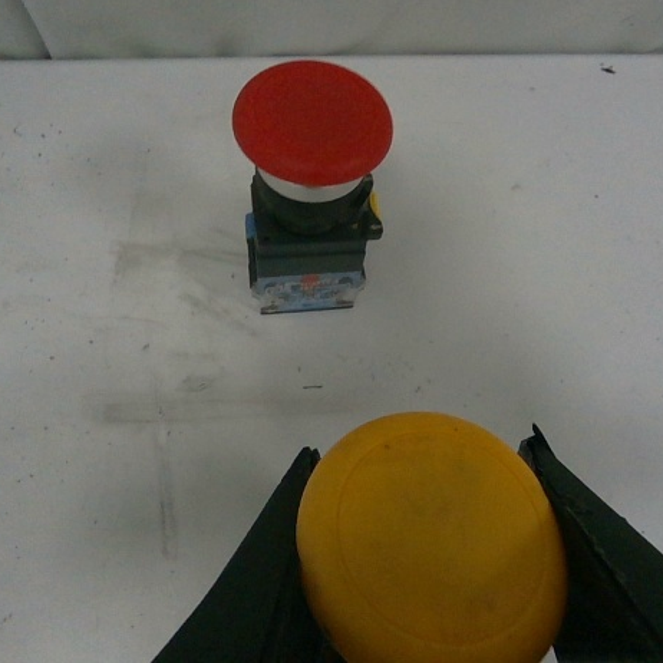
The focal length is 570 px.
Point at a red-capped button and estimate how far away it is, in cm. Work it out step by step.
Location: (312, 121)
Edges: (233, 123), (391, 123)
Size in pixels = 391 - 233 = 158 px
True size ≈ 3.7 cm
Depth = focal length × true size / size in pixels = 570 × 3.7 / 158 = 13.3 cm
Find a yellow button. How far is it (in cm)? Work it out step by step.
Location: (429, 544)
Edges: (297, 538), (558, 538)
Size in pixels = 558 - 297 = 261 px
True size ≈ 3.5 cm
Depth = focal length × true size / size in pixels = 570 × 3.5 / 261 = 7.6 cm
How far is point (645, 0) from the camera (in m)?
0.241
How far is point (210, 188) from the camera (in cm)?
21.4
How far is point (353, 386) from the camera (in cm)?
18.7
